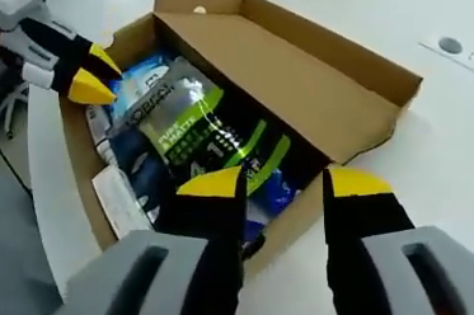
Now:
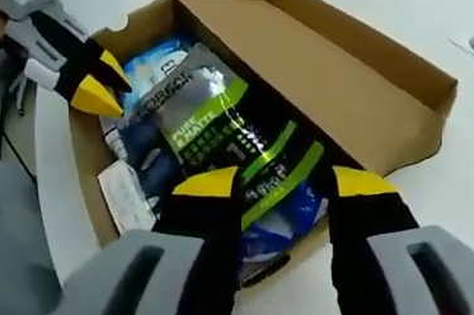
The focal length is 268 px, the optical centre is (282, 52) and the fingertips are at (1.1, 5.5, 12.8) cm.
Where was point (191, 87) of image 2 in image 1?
[173, 96]
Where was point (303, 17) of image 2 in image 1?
[276, 29]
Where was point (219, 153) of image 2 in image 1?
[200, 152]
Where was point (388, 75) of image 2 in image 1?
[356, 78]
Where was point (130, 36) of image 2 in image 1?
[115, 53]
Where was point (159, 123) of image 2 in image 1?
[146, 130]
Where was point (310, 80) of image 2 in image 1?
[281, 85]
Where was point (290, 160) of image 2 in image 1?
[263, 154]
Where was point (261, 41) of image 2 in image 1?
[235, 52]
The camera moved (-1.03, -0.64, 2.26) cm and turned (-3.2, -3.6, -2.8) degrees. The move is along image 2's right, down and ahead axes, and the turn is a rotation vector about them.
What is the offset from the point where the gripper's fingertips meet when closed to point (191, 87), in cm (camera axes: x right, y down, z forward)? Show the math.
In image 1: (173, 96)
Lens distortion: too large to triangulate
Depth ≈ 21.7 cm
Right of the camera ≈ -7.8 cm
Down from the camera ≈ 2.9 cm
From the fingertips = (right, down, depth) - fingertips = (-7.8, 2.9, 21.7) - (1.1, 5.5, 12.8) = (-8.9, -2.6, 8.9) cm
Would closing now pinch that exact spot? no
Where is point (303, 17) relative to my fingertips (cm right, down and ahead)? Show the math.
In image 1: (276, 29)
Lens distortion: small
Without the rotation = (276, 29) rotated by (3.2, 3.6, 2.8) degrees = (294, 14)
Parallax in x = 294 - 303 = -9 px, too small to triangulate
Depth ≈ 35.5 cm
Right of the camera = (x - centre x) * depth / focal length = (303 - 282) * 35.5 / 268 = 2.8 cm
Down from the camera = (y - centre y) * depth / focal length = (17 - 52) * 35.5 / 268 = -4.6 cm
From the fingertips = (right, down, depth) - fingertips = (2.8, -4.6, 35.5) - (1.1, 5.5, 12.8) = (1.7, -10.1, 22.7) cm
Would closing now pinch that exact spot? no
